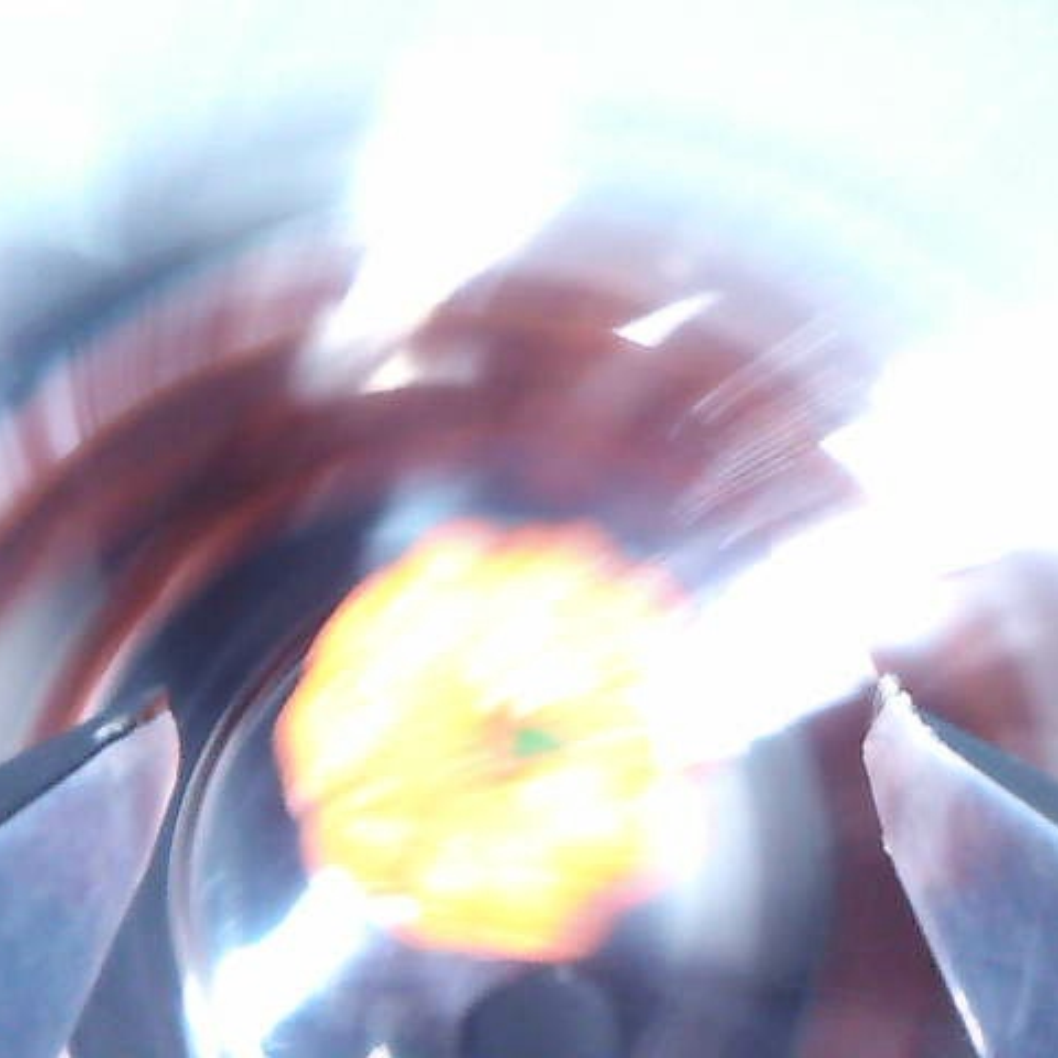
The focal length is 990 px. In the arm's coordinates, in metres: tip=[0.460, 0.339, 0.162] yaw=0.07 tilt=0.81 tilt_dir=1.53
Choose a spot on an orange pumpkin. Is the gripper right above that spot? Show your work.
Orange pumpkin: at (470, 761)
Where the gripper would land: (488, 781)
Offset right in the picture ~ -0.004 m
Offset up in the picture ~ 0.003 m
Picture right, in the arm's axes = (cos(yaw), sin(yaw)) = (cos(0.07), sin(0.07)) = (0.998, 0.070)
Picture up, in the arm's axes = (-sin(yaw), cos(yaw)) = (-0.070, 0.998)
Move = offset right * picture right + offset up * picture up = -0.004 * (0.998, 0.070) + 0.003 * (-0.070, 0.998) = (-0.004, 0.003) m
Target = tip + move = (0.460, 0.339) + (-0.004, 0.003) = (0.456, 0.342) m
Length of the move = sqrt((-0.004)**2 + 0.003**2) = 0.005 m
Lined up (within 0.02 m)? 0.005 < 0.02, so yes
